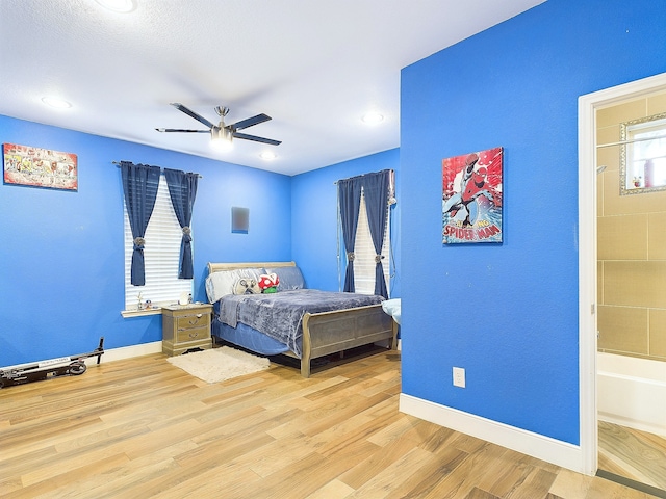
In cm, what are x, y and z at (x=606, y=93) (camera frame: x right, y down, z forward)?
(142, -81, 181)

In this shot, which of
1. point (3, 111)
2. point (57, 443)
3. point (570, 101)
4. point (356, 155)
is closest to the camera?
point (570, 101)

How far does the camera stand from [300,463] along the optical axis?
6.74ft

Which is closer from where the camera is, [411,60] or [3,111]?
[411,60]

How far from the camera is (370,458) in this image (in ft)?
6.85

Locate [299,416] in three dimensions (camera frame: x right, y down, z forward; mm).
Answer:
(-258, 1274, 2668)

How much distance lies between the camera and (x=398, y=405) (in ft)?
9.23

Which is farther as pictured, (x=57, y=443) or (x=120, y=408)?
(x=120, y=408)

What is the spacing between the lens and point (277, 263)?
582cm

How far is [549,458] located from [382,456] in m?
0.95

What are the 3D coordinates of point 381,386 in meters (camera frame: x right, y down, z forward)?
(0.45, 1.28, 3.26)

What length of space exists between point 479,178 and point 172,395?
3063 mm

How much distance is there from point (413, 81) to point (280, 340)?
9.02 feet

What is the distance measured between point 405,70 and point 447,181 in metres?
0.97

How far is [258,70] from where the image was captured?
2.73m

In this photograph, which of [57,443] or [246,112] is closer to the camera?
[57,443]

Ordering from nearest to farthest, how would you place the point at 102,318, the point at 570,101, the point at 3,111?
the point at 570,101, the point at 3,111, the point at 102,318

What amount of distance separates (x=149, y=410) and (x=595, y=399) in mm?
3063

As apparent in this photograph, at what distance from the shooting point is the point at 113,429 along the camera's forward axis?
2473mm

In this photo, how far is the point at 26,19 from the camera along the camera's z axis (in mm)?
2123

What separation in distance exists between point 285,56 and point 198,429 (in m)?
2.74

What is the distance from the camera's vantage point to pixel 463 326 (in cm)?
237

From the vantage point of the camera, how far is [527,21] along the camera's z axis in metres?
2.09
